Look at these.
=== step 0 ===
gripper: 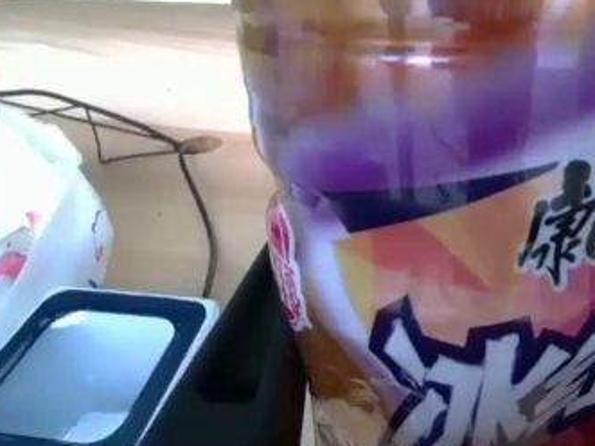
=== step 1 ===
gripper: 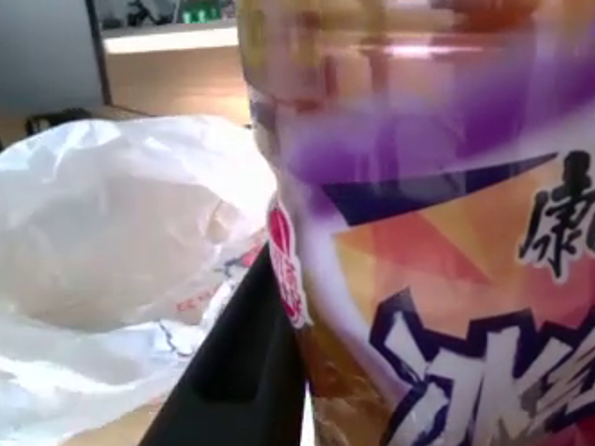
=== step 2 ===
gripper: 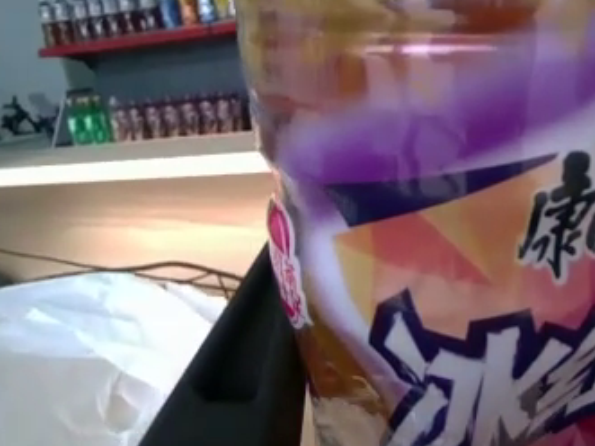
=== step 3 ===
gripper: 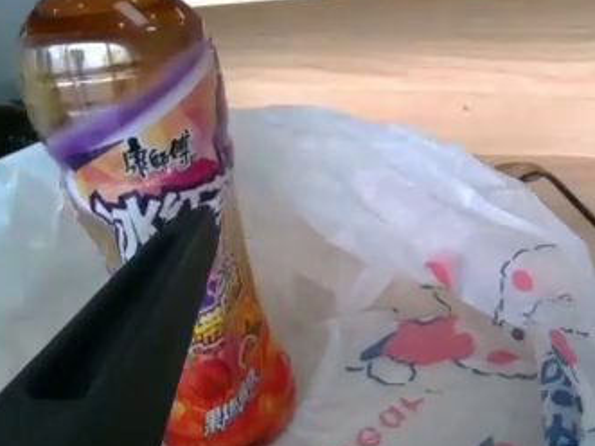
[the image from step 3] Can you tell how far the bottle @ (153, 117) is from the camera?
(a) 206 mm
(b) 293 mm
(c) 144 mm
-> (a)
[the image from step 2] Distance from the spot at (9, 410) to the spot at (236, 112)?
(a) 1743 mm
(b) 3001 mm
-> (a)
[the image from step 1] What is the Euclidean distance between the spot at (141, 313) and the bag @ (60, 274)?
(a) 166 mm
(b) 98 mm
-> (b)
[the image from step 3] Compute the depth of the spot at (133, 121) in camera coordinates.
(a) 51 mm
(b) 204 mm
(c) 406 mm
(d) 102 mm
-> (b)
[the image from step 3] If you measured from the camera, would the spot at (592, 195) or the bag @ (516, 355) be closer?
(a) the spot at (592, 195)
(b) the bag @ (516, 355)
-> (b)
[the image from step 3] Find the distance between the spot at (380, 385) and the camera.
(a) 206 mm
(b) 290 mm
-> (b)
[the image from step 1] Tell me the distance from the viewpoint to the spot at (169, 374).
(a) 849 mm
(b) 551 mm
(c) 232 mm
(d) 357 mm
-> (d)
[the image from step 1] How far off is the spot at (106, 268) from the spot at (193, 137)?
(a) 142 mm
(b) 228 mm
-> (a)
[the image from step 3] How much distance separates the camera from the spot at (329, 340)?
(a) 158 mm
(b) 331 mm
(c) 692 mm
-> (b)
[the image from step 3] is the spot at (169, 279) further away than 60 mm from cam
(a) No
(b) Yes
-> (b)
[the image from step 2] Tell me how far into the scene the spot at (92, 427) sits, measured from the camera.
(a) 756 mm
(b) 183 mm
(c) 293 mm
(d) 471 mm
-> (d)
